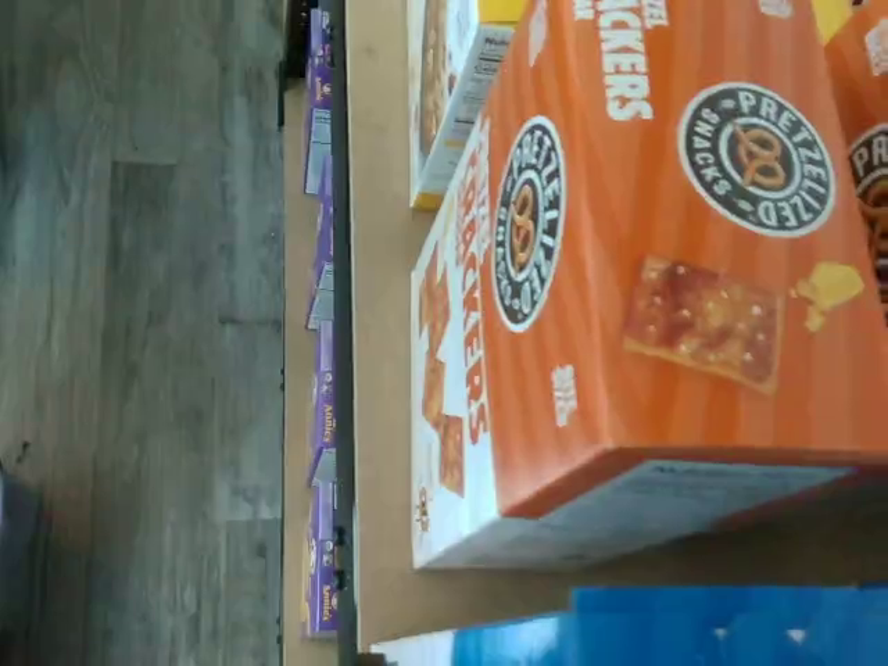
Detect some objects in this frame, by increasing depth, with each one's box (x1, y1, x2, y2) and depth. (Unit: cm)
orange cracker box: [411, 0, 888, 567], 17.3 cm
yellow and white box: [408, 0, 526, 211], 32.3 cm
purple box: [302, 483, 339, 638], 76.7 cm
purple box: [308, 322, 336, 484], 82.7 cm
purple box: [305, 155, 334, 330], 94.6 cm
purple box: [304, 10, 332, 196], 98.9 cm

